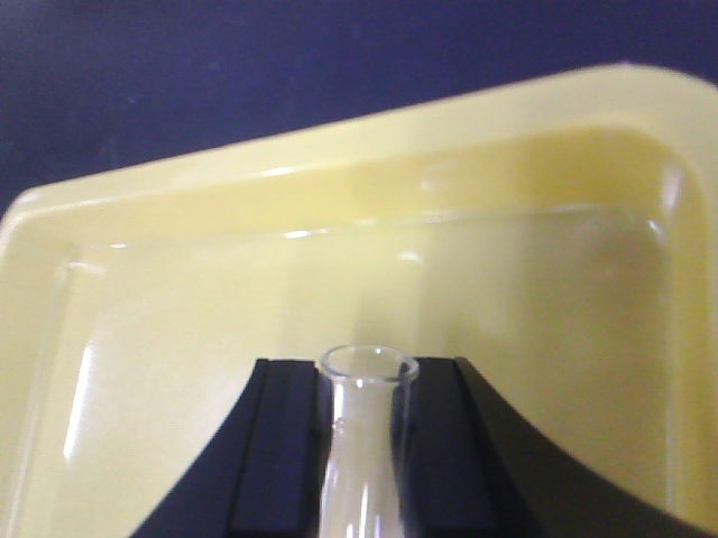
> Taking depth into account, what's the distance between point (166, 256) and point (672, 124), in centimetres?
The distance is about 20.4cm.
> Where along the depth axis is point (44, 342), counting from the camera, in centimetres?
Estimated at 27.4cm.
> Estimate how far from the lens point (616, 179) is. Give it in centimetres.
Around 13.5cm.
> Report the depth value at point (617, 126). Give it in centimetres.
I'd estimate 12.2cm.
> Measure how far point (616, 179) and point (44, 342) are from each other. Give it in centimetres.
Looks like 26.5cm.
